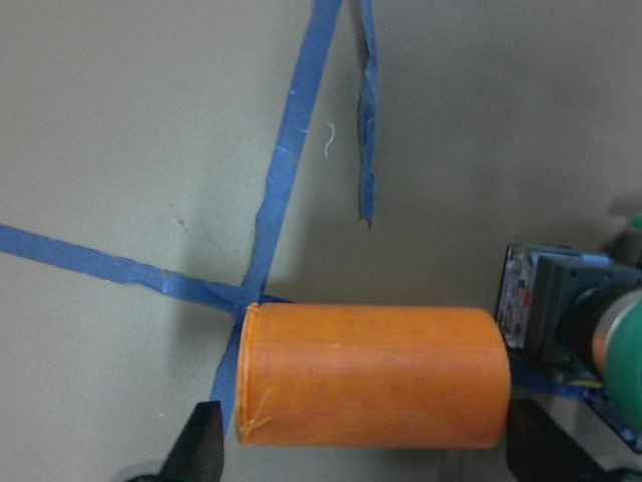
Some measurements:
Question: What lateral offset separates the green button near <624, 350> from the gripper's fingertips? Answer in inches. Answer in a sentence.
Answer: The left/right gap between the gripper fingers and the green button near <624, 350> measures 2.1 in to the right.

Question: From the wrist camera view, how far is the plain orange cylinder near <371, 374> from the fingertips? Answer in inches. Answer in a sentence.
Answer: The gap from the gripper tips to the plain orange cylinder near <371, 374> is around 1.2 in.

